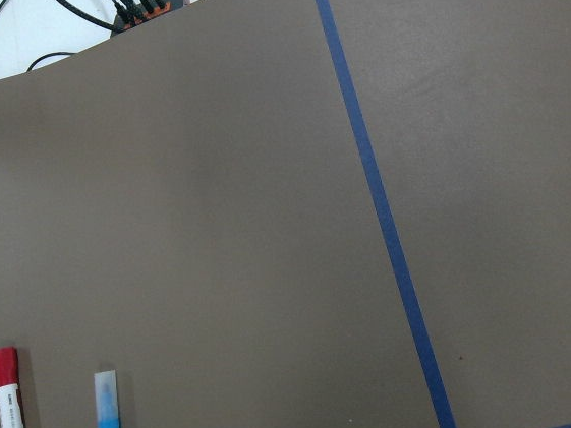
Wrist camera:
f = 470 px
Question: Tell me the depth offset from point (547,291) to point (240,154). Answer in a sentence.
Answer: Point (240,154) sits 8.3 cm further back.

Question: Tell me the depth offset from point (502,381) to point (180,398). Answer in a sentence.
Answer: Point (180,398) sits 5.8 cm further back.

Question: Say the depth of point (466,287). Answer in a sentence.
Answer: The depth is 31.4 cm.

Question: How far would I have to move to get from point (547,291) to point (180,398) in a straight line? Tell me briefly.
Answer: Approximately 27.0 cm.

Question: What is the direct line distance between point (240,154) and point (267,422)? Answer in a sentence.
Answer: That's roughly 20.5 cm.

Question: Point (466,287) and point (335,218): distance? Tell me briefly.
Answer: Roughly 10.3 cm.

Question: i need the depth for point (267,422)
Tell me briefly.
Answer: 33.3 cm from the camera.

